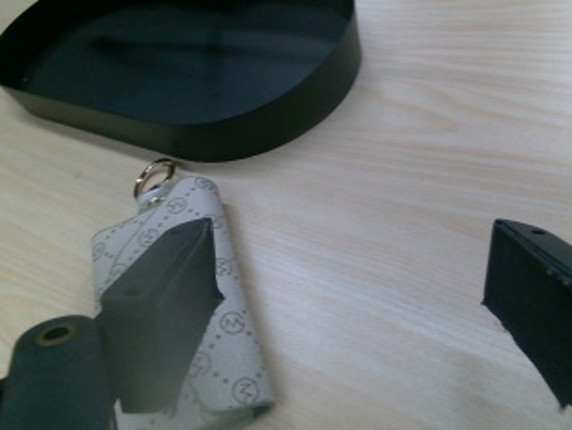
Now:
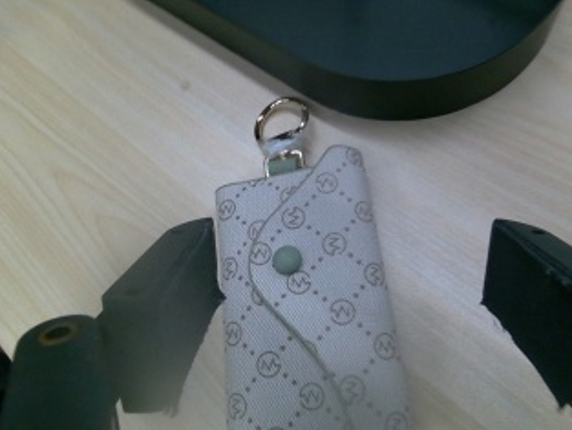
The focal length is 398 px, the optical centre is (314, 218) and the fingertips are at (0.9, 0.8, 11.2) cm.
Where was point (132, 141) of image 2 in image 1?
[29, 228]
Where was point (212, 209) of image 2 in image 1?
[90, 257]
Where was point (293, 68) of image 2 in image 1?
[166, 137]
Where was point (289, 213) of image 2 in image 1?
[145, 235]
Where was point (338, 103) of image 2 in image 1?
[201, 152]
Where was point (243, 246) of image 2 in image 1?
[109, 274]
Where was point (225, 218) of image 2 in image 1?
[96, 258]
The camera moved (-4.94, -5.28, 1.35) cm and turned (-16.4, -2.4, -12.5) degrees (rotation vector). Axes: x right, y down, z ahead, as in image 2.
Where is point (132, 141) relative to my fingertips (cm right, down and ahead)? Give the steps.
Same point in image 1: (29, 228)
Lens distortion: small
With the camera's turn undone = (29, 228) rotated by (16.4, 2.4, 12.5) degrees = (55, 51)
Disparity in y = 51 - 141 = -90 px
Pixels from centre = 51 - 218 = -167 px
Depth = (focal length * move down - pixels from centre * move ahead) / disparity = (398 * (-5.28) - (-167) * 1.35) / (-90) = (-2101.44 - (-225.45)) / (-90) = -1875.99 / (-90) = 20.8 cm
Right of the camera = (x - centre x) * depth / focal length = (132 - 314) * 20.8 / 398 = -9.5 cm
Down from the camera = (y - centre y) * depth / focal length = (141 - 218) * 20.8 / 398 = -4.0 cm
Offset = (right, down, depth) - fingertips = (-9.5, -4.0, 20.8) - (0.9, 0.8, 11.2) = (-10.4, -4.8, 9.6) cm
Between the fingers? no
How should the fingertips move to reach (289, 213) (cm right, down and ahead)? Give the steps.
Same point in image 1: (145, 235)
Lens distortion: small
With the camera's turn undone = (145, 235) rotated by (16.4, 2.4, 12.5) degrees = (171, 84)
Disparity in y = 84 - 213 = -129 px
Pixels from centre = 84 - 218 = -134 px
Depth = (focal length * move down - pixels from centre * move ahead) / disparity = (398 * (-5.28) - (-134) * 1.35) / (-129) = (-2101.44 - (-180.9)) / (-129) = -1920.54 / (-129) = 14.9 cm
Right of the camera = (x - centre x) * depth / focal length = (289 - 314) * 14.9 / 398 = -0.9 cm
Down from the camera = (y - centre y) * depth / focal length = (213 - 218) * 14.9 / 398 = -0.2 cm
Offset = (right, down, depth) - fingertips = (-0.9, -0.2, 14.9) - (0.9, 0.8, 11.2) = (-1.8, -1.0, 3.7) cm
Between the fingers? no
